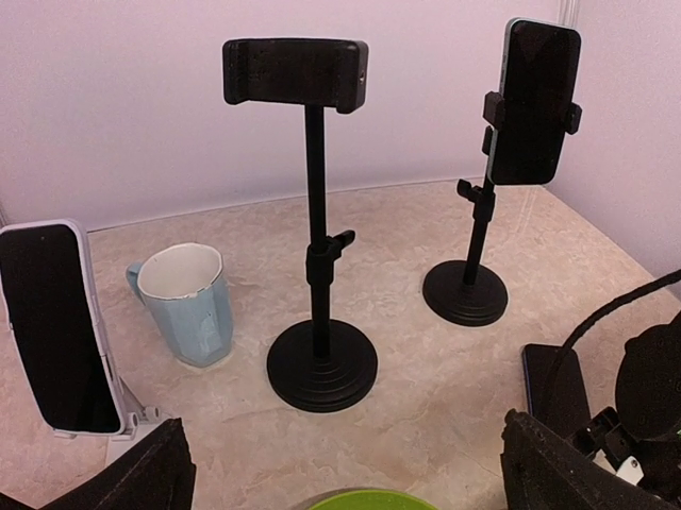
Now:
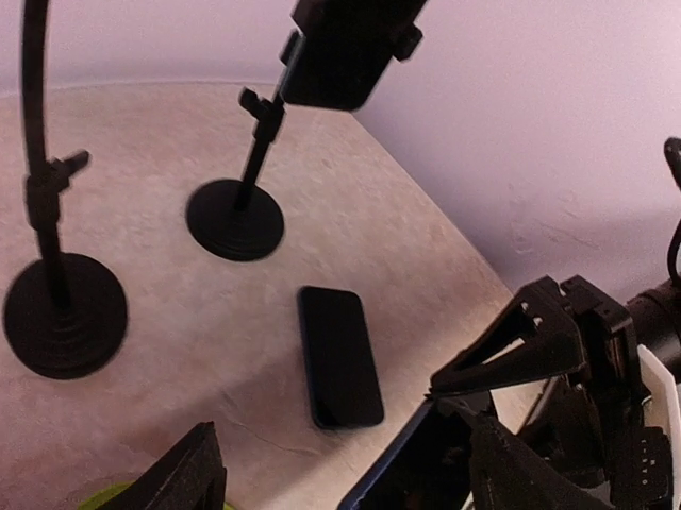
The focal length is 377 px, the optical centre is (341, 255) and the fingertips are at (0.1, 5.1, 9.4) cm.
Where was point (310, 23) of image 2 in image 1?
[498, 120]
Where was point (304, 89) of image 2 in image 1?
[506, 171]
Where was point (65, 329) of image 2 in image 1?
[322, 373]
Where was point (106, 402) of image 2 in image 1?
[352, 431]
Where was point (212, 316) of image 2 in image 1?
[448, 369]
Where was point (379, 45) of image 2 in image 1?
[553, 126]
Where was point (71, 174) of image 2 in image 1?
[343, 248]
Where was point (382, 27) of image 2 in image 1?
[551, 111]
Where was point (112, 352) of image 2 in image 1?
[362, 394]
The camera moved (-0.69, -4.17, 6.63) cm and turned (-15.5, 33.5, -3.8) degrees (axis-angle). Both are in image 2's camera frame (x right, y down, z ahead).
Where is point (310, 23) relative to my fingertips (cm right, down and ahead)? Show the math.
In image 1: (498, 120)
Lens distortion: too large to triangulate
Depth ≈ 19.1 cm
Right of the camera ≈ -1.8 cm
Down from the camera ≈ -13.6 cm
From the fingertips = (right, down, depth) - fingertips = (-1.8, -13.6, 19.1) - (0.1, 5.1, 9.4) = (-1.9, -18.7, 9.7) cm
Between the fingers? no
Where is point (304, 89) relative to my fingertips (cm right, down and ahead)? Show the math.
In image 1: (506, 171)
Lens distortion: too large to triangulate
Depth ≈ 23.4 cm
Right of the camera ≈ -2.5 cm
Down from the camera ≈ -11.1 cm
From the fingertips = (right, down, depth) - fingertips = (-2.5, -11.1, 23.4) - (0.1, 5.1, 9.4) = (-2.6, -16.2, 14.0) cm
Between the fingers? no
